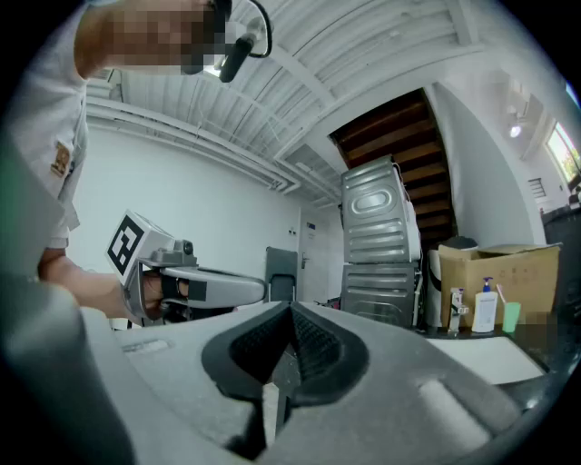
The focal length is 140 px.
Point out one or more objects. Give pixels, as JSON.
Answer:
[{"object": "pump bottle", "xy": [487, 308]}]

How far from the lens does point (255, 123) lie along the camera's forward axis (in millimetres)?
1590

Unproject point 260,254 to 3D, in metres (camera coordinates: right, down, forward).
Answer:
(-0.490, 0.389, 2.155)

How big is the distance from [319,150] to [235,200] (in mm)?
1439

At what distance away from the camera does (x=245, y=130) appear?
1701mm

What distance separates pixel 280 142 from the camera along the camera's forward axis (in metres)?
1.843

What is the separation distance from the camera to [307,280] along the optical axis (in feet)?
9.118

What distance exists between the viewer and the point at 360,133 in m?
1.399

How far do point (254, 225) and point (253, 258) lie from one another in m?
0.526

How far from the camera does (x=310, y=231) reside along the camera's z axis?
314.5cm

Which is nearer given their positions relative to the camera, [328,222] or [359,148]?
[359,148]

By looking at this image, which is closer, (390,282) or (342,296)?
(390,282)

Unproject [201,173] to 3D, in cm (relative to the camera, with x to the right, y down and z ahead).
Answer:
(-133.3, -85.0, 172.4)

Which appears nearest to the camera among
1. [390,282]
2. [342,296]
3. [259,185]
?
[390,282]

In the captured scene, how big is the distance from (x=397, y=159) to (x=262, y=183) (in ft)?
7.155

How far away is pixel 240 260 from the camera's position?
190.4cm

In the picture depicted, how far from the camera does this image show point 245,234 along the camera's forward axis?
6.704 feet

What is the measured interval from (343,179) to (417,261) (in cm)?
90.5
